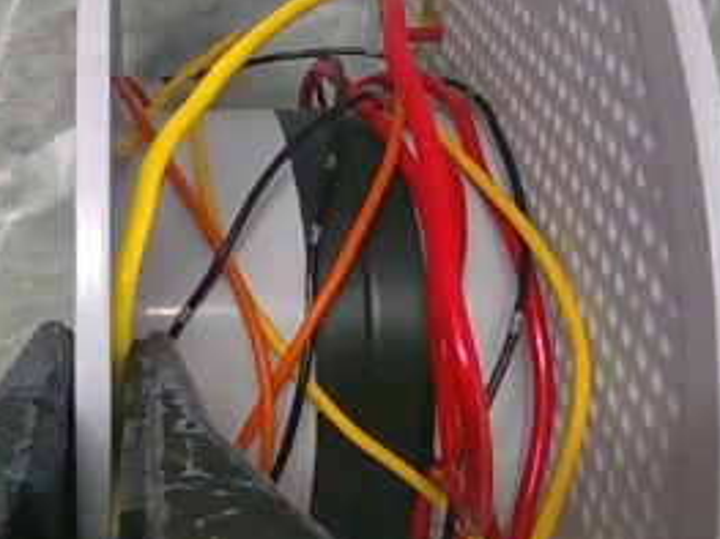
Who's farther from the camera here, the point at (699, 365) or the point at (611, 480)? -> point at (611, 480)
Who's farther from the camera here, the point at (647, 348) or the point at (245, 291)? -> point at (245, 291)
Who's farther from the camera here, the point at (245, 474) or the point at (579, 6)? -> point at (579, 6)
What depth would a depth sensor at the camera report for the point at (477, 277) (cm)? Digits only. -> 18.2
How distant is the point at (245, 474) from the point at (579, 6) (cm)? Digits only. -> 8.8
